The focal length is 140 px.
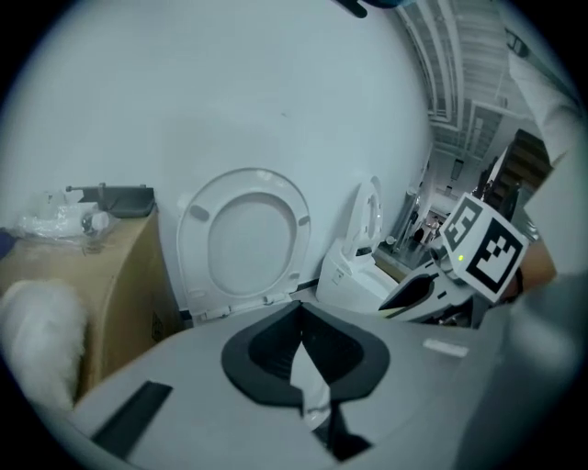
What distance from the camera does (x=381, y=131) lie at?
783 mm

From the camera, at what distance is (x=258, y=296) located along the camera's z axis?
44.0 centimetres

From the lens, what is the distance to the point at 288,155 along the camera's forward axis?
1.748 feet

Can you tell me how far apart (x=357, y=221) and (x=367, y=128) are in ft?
2.001

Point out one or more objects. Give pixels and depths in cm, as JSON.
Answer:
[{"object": "raised lid", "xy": [244, 239], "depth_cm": 33.9}]

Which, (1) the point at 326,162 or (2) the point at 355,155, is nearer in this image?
(1) the point at 326,162

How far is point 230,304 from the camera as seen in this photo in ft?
1.241

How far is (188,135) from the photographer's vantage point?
1.014 feet

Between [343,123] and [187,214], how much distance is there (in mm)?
795

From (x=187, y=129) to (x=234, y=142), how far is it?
15.9 centimetres

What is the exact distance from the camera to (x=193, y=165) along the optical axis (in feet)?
1.189

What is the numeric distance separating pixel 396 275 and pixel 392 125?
1613 millimetres

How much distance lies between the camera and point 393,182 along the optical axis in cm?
124.4

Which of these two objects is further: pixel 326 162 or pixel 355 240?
pixel 355 240

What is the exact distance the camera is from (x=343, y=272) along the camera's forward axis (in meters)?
0.848

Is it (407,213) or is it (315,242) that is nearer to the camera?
(315,242)

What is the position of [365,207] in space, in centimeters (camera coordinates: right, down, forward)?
(42.6, -16.9, 79.6)

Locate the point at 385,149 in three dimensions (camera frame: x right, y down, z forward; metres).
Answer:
(0.719, -0.689, 0.901)
